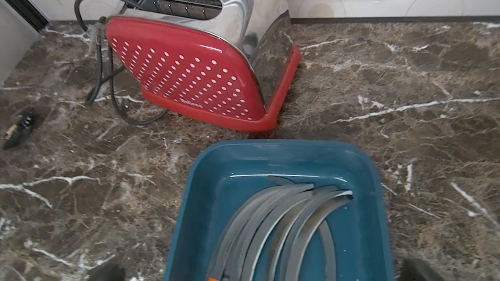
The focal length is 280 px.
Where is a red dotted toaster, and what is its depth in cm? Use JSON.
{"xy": [206, 49], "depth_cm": 35.0}
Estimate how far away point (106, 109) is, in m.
0.573
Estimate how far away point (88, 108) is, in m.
0.582
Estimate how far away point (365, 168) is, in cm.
36.0
